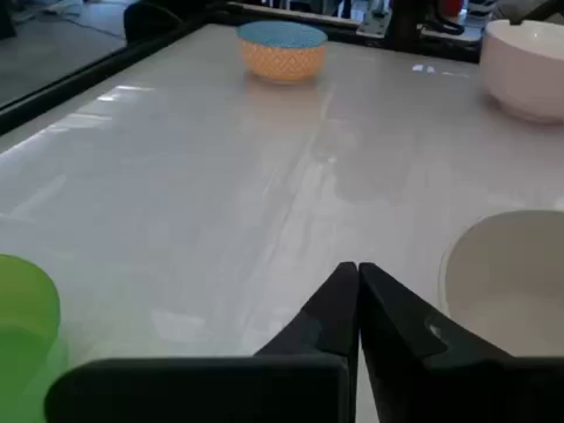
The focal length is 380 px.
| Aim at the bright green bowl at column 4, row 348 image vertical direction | Down. |
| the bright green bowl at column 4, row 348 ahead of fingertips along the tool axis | 9 centimeters. |
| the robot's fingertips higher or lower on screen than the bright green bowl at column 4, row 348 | Higher. |
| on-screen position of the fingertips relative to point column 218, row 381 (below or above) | Above. |
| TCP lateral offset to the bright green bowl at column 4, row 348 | 20 centimeters to the left. |
